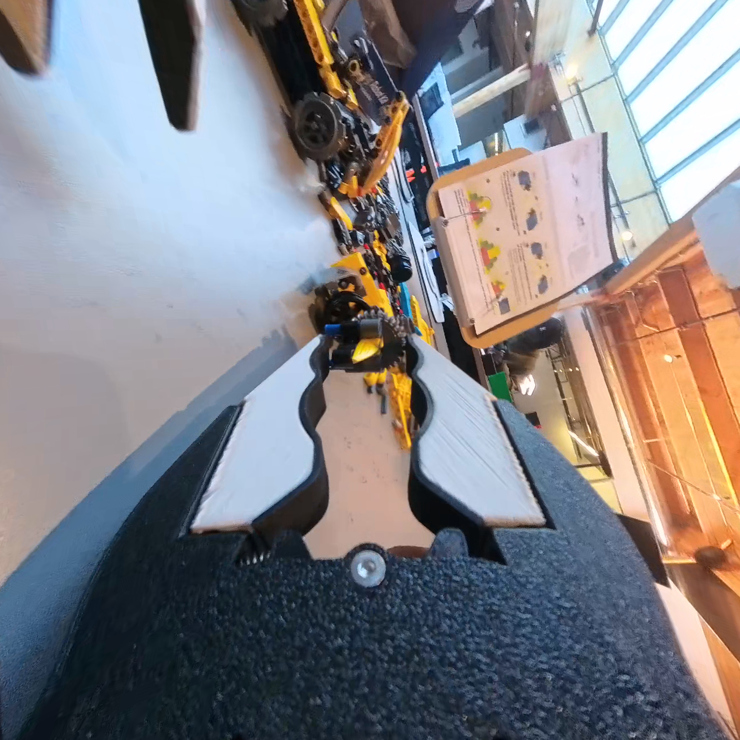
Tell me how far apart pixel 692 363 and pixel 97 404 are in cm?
616.6

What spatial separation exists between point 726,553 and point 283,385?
7397 millimetres

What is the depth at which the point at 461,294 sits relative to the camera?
602mm

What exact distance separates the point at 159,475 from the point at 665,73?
25.196ft

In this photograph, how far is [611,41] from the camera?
16.306 ft

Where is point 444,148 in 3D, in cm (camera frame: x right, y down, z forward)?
(101.0, -298.3, 418.2)

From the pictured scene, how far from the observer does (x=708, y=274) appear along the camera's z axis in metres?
3.824

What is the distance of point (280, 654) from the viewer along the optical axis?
42mm

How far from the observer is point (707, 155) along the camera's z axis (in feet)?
14.024

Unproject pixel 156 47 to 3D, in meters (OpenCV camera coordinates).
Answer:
(-0.058, -0.088, 0.084)

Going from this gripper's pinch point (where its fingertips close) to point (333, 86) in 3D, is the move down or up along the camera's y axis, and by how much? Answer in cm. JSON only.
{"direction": "up", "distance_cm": 19.7}

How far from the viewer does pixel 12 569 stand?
0.062 metres

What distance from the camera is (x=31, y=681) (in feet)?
0.198

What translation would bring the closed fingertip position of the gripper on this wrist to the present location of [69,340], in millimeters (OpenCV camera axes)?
(-76, 6, -74)

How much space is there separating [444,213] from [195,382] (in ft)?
1.886

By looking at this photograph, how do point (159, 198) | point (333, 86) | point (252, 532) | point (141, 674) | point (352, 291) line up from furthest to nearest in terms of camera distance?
point (333, 86) → point (352, 291) → point (159, 198) → point (252, 532) → point (141, 674)

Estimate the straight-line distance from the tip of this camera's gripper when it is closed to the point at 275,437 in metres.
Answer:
0.082

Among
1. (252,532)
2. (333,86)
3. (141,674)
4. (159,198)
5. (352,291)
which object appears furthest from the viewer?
(333,86)

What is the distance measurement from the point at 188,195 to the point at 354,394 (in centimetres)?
14.6

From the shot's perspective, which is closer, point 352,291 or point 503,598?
point 503,598

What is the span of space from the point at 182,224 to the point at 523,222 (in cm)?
65.9

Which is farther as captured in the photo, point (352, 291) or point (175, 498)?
point (352, 291)

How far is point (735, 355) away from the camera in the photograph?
12.113 feet

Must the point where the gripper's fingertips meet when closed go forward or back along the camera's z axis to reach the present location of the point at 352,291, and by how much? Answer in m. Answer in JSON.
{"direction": "forward", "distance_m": 0.055}

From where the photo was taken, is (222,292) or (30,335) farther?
(222,292)

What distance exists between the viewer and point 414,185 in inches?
82.46

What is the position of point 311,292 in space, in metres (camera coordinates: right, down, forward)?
(-0.038, -0.050, 0.201)
